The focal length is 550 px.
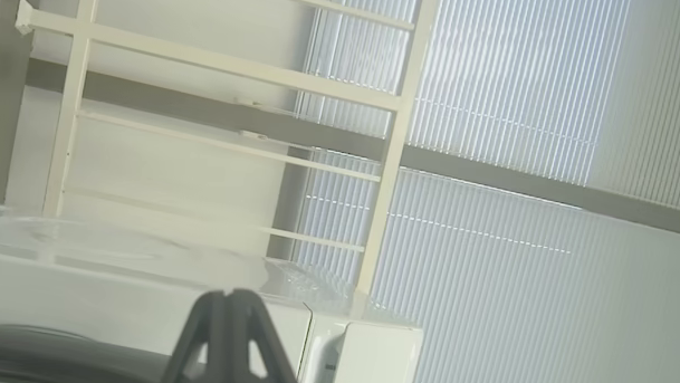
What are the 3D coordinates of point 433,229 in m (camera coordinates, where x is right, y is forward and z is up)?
(0.203, 1.262, -0.086)

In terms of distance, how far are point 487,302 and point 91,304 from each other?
3.378 feet

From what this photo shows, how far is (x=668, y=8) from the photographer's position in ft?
4.388

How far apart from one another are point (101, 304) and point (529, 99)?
1079mm

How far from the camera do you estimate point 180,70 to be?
1080mm

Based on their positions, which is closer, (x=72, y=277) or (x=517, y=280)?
(x=72, y=277)

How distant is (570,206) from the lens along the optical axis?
4.384ft

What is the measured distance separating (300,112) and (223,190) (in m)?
0.229

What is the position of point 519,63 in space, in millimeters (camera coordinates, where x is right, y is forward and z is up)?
(384, 1270, 278)

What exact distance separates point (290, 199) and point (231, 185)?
129 millimetres

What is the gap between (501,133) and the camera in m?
1.277

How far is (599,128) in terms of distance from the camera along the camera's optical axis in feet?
4.357

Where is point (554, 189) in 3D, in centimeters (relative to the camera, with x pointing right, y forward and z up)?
(47.4, 132.1, 0.3)

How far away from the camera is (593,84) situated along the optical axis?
4.312 feet

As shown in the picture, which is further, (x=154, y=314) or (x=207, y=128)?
(x=207, y=128)

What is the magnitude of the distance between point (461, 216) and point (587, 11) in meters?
0.523

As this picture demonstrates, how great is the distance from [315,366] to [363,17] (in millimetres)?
855

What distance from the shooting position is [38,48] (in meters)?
1.018

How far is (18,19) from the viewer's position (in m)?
0.944

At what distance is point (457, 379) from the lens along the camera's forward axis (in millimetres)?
1304

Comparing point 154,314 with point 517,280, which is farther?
point 517,280
